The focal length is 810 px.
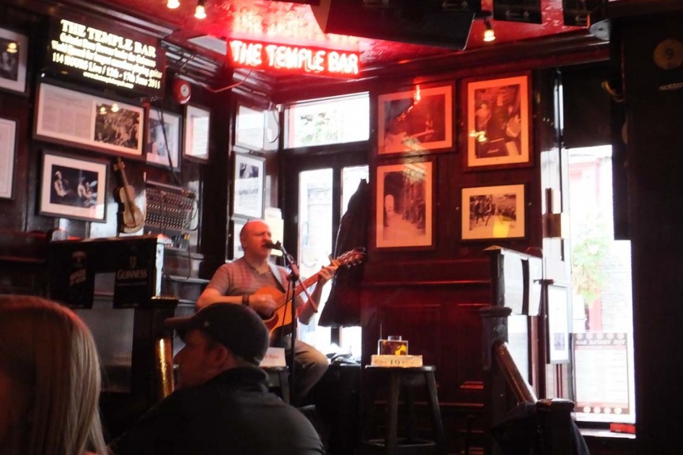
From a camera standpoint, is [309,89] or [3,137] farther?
[309,89]

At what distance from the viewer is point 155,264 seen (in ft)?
16.3

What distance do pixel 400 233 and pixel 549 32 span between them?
2056mm

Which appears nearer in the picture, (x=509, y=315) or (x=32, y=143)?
(x=509, y=315)

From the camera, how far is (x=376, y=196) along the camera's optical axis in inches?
285

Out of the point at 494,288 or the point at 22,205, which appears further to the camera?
the point at 22,205

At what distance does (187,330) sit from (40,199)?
3488 mm

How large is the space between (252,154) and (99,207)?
1776 mm

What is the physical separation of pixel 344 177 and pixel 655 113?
5.20 m

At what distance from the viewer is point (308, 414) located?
610 centimetres

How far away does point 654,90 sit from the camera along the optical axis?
2733 millimetres

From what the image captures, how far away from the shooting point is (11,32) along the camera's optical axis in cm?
581

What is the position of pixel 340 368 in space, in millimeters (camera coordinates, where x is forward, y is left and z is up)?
(6973, 12, -1209)

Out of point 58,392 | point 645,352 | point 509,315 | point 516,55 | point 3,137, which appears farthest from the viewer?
point 516,55

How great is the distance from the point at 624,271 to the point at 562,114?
4.60 feet

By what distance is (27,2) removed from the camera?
5.87 m

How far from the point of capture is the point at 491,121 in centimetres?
682

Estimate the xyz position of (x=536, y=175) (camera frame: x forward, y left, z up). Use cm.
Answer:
(658, -158, 42)

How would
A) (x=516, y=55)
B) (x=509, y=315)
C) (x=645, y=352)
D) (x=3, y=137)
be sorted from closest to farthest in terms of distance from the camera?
(x=645, y=352) → (x=509, y=315) → (x=3, y=137) → (x=516, y=55)

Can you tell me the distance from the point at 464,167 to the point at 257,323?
4.33m

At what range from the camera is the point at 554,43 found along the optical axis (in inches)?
258

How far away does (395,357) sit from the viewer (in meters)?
5.32

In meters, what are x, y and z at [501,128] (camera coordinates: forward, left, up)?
(6.77, -1.33, 0.83)
